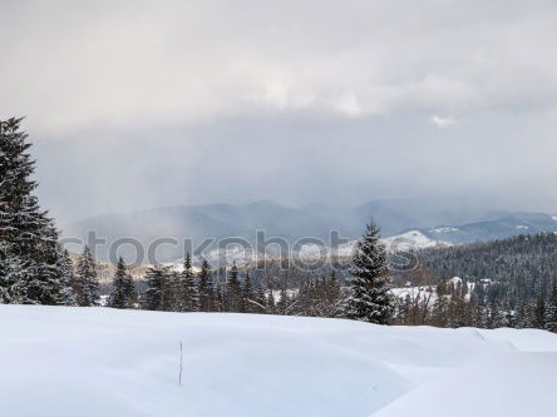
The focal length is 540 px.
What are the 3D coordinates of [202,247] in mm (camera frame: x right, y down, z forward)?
(-8482, 4309, 58333)

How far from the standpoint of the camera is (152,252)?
4619 cm

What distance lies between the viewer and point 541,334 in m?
20.1

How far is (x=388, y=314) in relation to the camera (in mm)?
33927

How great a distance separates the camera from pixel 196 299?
62.0 m

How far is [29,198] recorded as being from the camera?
32.0 meters

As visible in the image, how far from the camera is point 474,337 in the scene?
16933 millimetres

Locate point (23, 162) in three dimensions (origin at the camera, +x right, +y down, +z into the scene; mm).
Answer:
(-15524, -2864, 31115)

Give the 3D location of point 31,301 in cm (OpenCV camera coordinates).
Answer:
(-1460, 545, 2974)

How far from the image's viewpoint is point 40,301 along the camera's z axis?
99.5 ft

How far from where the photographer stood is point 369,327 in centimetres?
1541

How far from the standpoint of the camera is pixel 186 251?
5543cm
